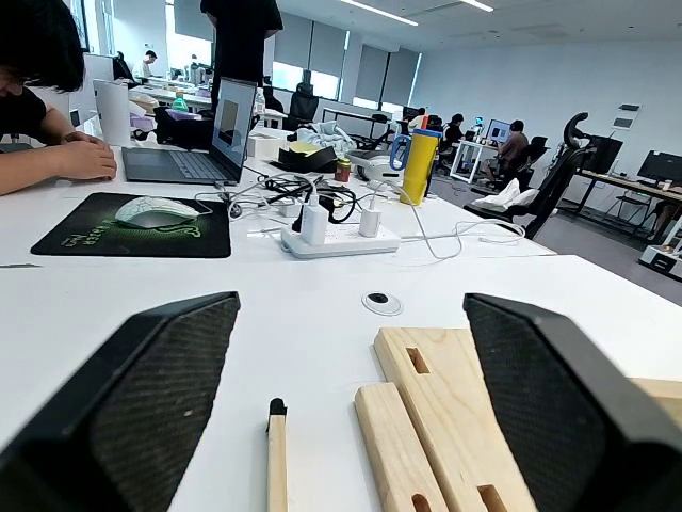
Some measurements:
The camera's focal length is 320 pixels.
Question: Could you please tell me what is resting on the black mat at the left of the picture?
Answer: A computer mouse

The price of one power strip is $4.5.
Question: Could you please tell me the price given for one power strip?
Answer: The price given for one power strip is $4.5.

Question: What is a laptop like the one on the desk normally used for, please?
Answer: It is normally used for computer tasks such as writing, browsing and programming.

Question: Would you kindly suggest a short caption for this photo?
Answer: Wooden pieces on a white office desk

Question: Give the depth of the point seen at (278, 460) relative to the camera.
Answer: Approximately 20.8 centimeters

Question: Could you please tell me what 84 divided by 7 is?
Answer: 12

